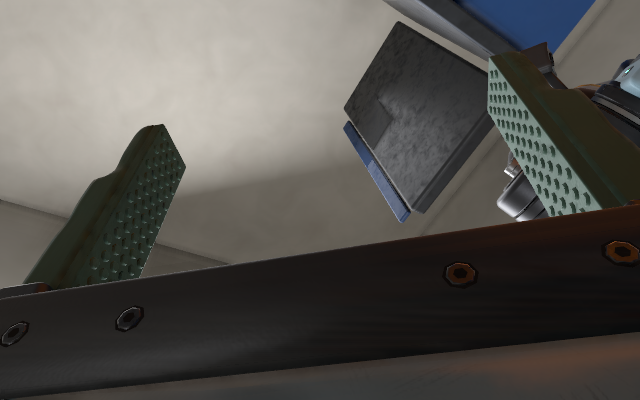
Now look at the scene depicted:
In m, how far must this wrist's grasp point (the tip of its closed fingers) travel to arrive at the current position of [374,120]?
2.223

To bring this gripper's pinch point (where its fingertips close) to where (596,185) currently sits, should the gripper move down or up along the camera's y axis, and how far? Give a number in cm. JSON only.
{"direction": "down", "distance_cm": 2.6}

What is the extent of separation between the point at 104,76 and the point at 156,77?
0.326 metres

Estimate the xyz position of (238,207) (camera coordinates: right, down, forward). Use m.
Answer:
(-0.691, 0.064, 3.634)

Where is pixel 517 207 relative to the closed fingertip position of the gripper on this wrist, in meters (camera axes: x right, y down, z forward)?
(0.156, 0.035, 0.191)

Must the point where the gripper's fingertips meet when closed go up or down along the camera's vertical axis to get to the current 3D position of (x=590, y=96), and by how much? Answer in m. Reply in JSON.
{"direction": "up", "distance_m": 0.061}

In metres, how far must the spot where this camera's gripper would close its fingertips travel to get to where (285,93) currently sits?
3.123

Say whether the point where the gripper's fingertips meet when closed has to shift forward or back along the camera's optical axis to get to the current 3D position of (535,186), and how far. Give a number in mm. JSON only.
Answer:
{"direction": "back", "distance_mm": 39}

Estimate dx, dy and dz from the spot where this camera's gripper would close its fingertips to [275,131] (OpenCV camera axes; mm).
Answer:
(-346, -502, 3170)

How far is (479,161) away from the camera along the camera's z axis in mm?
3909

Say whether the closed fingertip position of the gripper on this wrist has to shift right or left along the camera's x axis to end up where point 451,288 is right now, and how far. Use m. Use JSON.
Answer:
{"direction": "right", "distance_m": 0.017}

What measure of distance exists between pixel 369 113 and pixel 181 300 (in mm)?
2395

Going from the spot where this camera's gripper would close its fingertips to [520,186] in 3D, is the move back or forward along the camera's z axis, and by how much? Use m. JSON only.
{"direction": "forward", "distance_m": 0.182}

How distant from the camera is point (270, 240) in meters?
3.904

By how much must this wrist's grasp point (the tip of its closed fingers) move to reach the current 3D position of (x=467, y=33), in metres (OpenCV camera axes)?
(0.462, -0.494, 1.196)

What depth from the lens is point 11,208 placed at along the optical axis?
3143mm

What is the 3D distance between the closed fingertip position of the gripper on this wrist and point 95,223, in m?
0.079

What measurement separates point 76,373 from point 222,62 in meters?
3.116

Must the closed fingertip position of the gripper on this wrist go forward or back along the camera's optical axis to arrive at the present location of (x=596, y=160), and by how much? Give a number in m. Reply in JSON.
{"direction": "back", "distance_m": 0.062}

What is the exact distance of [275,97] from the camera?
10.399 ft
